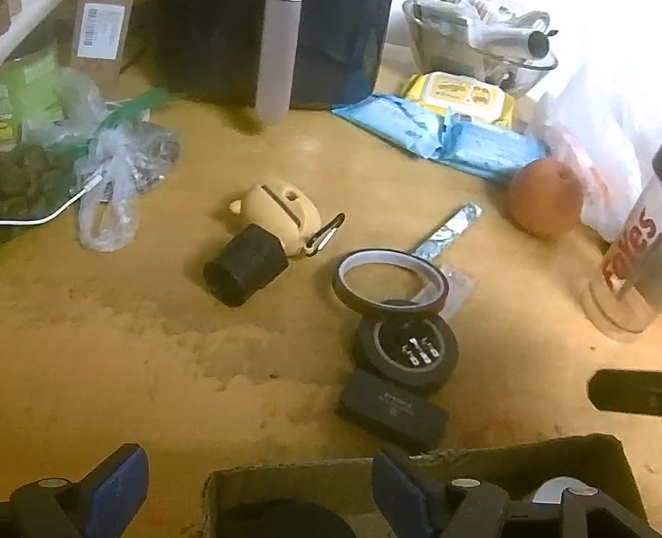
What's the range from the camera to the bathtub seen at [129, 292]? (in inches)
bathtub not visible
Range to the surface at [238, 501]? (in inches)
9.2
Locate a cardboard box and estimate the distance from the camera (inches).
[507, 463], 10.5 in
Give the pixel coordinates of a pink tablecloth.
not in this picture
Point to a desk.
[120, 372]
